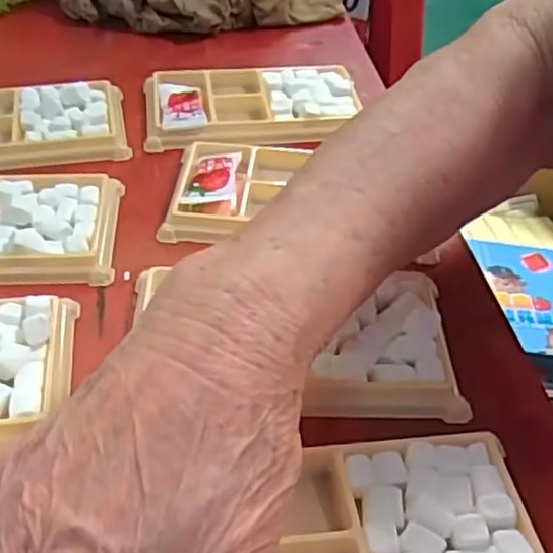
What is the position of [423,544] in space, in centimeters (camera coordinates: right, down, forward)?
(4.8, 8.8, 23.8)

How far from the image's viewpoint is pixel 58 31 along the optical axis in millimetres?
540

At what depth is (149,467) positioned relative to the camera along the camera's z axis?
186mm

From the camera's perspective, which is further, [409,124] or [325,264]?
[409,124]

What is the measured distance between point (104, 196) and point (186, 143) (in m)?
0.072

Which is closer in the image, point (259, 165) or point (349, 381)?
point (349, 381)

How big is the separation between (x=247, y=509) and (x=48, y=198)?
0.229 metres

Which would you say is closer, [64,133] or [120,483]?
[120,483]

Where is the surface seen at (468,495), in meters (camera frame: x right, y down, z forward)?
(0.066, 0.076, 0.252)

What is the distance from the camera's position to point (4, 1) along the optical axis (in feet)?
1.812

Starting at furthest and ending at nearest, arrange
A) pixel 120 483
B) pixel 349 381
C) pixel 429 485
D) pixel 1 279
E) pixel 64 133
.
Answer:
pixel 64 133, pixel 1 279, pixel 349 381, pixel 429 485, pixel 120 483

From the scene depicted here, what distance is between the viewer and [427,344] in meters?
0.301

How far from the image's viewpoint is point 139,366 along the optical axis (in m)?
0.206

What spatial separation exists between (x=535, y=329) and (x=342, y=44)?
1.184 ft

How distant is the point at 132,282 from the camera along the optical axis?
1.115 ft

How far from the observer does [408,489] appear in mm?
253

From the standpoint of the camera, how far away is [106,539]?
177 mm

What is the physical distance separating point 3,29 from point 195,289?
0.415 metres

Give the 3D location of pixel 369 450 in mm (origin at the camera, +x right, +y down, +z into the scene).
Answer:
(34, 64, 264)

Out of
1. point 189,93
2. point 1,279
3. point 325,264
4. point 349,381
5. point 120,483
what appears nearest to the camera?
point 120,483

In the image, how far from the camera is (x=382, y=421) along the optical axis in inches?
11.30

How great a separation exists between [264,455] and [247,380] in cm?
2.1

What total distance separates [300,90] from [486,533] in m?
0.300
